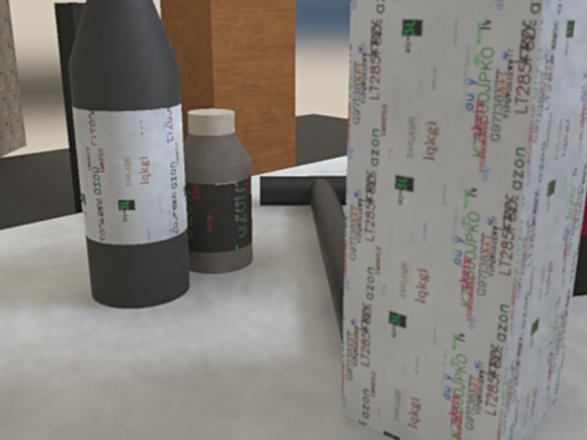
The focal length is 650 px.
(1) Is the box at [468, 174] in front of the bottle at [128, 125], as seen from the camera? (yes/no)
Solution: yes
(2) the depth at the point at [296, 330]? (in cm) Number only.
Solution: 35.4
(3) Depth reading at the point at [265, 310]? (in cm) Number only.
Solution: 37.9
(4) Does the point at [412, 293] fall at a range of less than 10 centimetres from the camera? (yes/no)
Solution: no
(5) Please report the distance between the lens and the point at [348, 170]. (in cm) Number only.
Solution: 24.5
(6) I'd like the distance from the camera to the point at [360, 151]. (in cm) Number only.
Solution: 23.9
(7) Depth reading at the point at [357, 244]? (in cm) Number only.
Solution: 25.0
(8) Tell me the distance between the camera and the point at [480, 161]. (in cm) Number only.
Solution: 21.0
